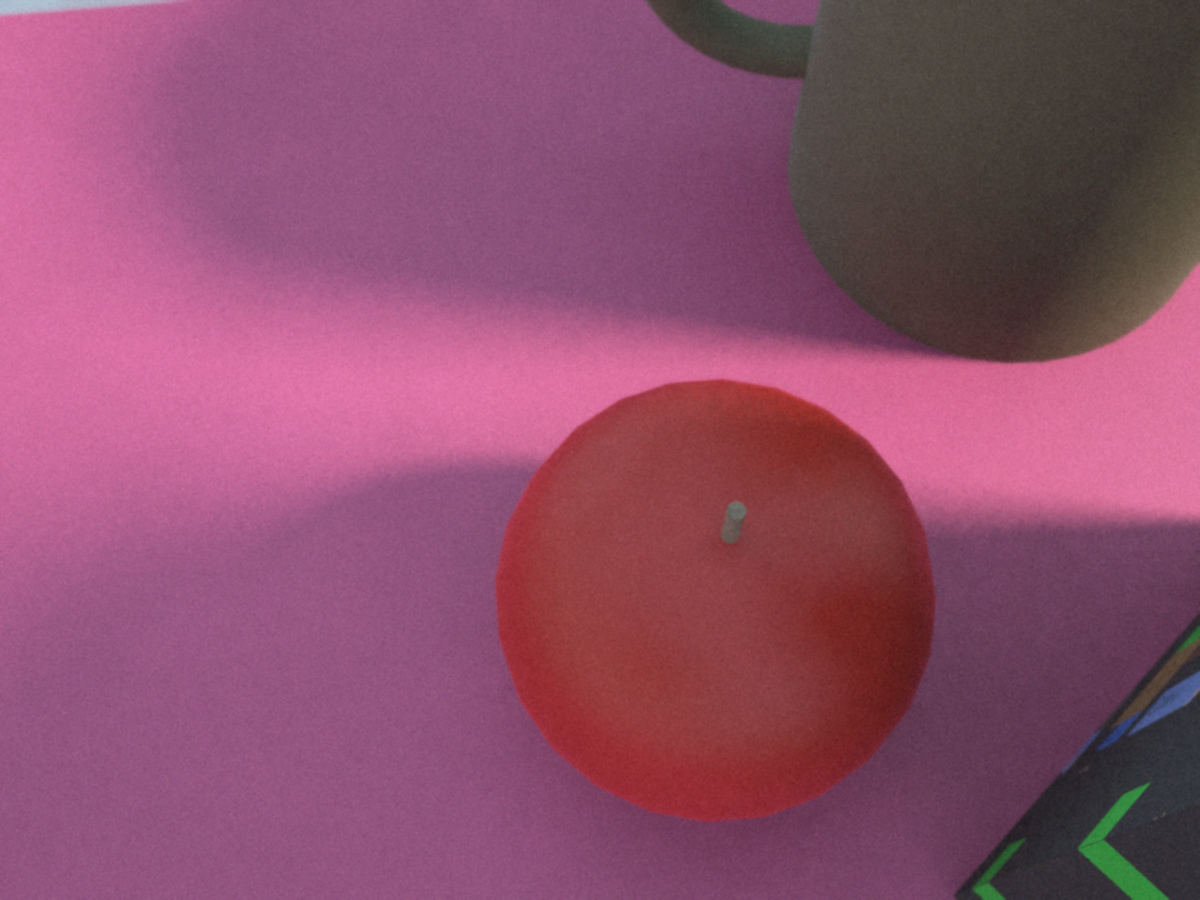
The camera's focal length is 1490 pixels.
**Depth check: which is nearer the camera, pixel (680, 495) or pixel (333, 627)? Reply in plain English.**
It looks like pixel (680, 495) is nearer.

**Depth check: which is nearer the camera, pixel (785, 738) or pixel (806, 157)? Reply in plain English.**
It looks like pixel (785, 738) is nearer.

**From the camera, how far is pixel (256, 325)? Reply in plain English.**
About 28.5 cm from the camera.

**Depth estimate for pixel (1003, 825), please. Reply in plain English.**
Its depth is about 25.1 cm.

**Distance of pixel (680, 495) relative to pixel (806, 157)? Reply in plain English.**
I'd say 9.7 cm.

**How far does the camera sit from pixel (629, 392)? Reply in plain English.**
Pixel (629, 392) sits about 28.0 cm away.

